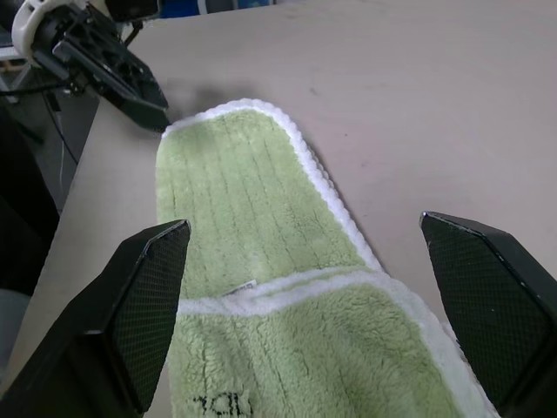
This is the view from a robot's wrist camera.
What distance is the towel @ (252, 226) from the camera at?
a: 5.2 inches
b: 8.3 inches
b
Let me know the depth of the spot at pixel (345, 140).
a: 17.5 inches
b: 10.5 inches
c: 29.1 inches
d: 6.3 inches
b
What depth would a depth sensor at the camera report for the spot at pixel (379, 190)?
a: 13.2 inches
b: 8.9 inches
b
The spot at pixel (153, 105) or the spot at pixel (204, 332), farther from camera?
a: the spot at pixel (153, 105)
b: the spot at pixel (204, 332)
a
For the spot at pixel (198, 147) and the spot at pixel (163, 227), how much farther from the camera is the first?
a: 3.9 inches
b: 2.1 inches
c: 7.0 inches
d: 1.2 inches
c
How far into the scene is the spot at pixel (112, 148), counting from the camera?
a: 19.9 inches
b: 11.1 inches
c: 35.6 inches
b
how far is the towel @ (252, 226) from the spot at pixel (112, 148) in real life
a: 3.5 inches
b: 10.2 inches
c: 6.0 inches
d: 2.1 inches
c
